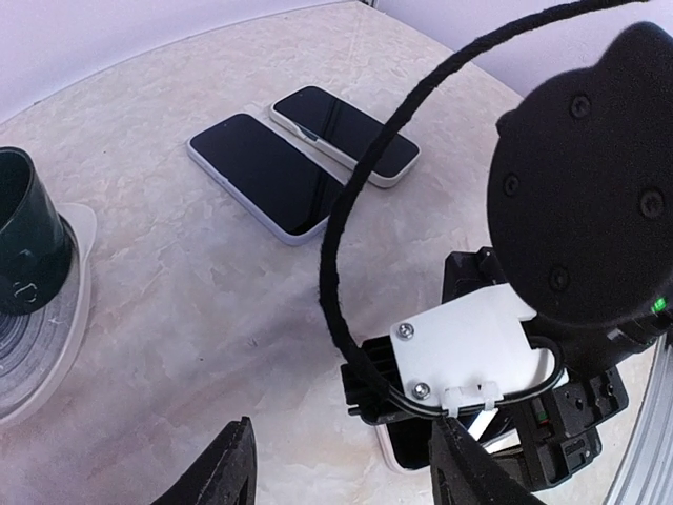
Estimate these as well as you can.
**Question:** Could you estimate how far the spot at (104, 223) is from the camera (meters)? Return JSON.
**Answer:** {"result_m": 0.262}

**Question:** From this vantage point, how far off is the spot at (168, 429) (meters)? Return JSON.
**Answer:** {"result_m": 0.194}

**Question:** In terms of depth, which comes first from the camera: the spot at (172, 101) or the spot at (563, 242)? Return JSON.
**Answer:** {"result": "spot at (563, 242)"}

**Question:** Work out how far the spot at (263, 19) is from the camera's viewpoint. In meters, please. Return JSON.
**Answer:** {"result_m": 0.502}

